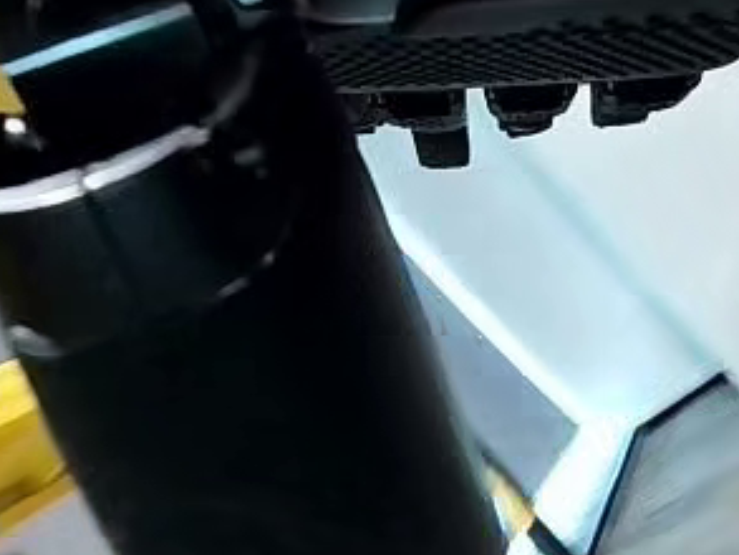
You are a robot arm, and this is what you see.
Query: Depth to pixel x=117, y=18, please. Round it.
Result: ~6 cm
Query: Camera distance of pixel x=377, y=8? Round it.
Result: ~7 cm
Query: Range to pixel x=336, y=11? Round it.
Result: ~7 cm
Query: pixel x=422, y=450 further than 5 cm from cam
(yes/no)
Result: yes
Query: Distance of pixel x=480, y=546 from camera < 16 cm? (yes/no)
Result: yes
